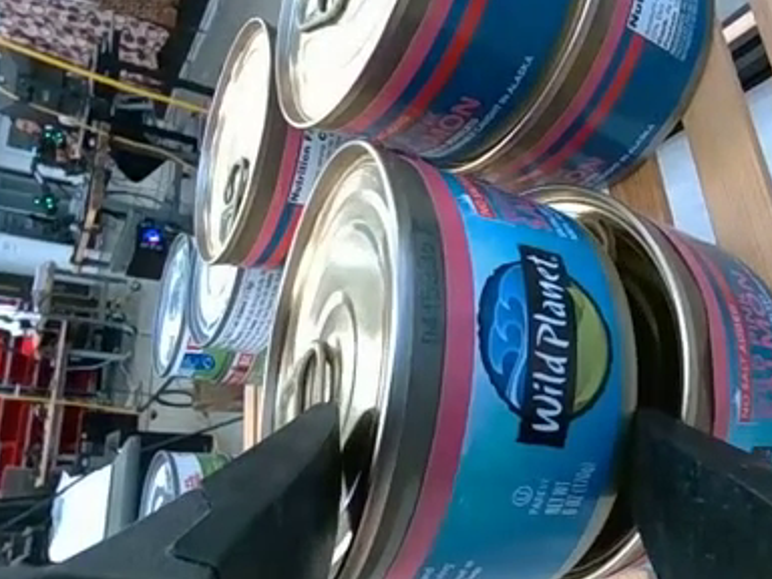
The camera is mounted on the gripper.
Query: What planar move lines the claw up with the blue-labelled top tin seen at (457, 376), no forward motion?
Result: left by 0.6 cm, up by 1.6 cm
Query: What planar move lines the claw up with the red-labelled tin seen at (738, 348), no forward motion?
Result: right by 5.0 cm, up by 0.7 cm
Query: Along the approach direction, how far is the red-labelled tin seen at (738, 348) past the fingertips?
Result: 1.9 cm
